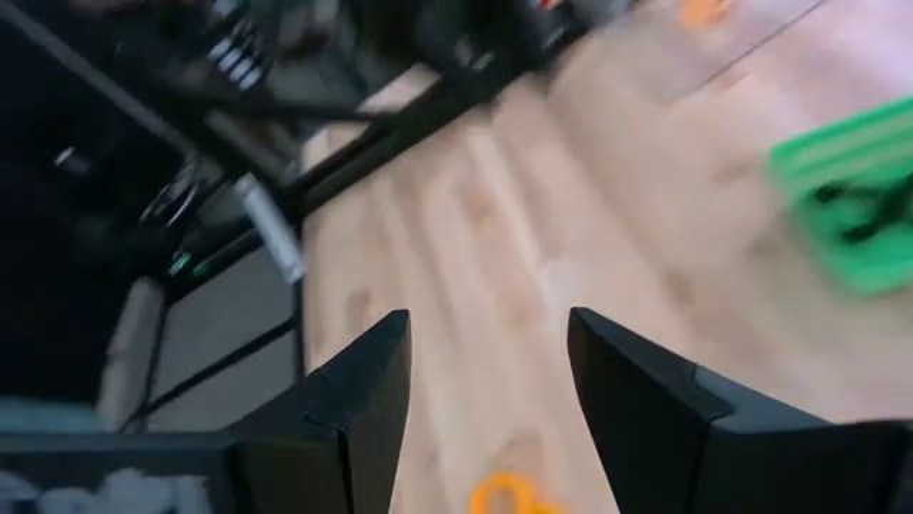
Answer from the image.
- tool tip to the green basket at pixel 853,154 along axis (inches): 9.4
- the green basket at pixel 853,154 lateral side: right
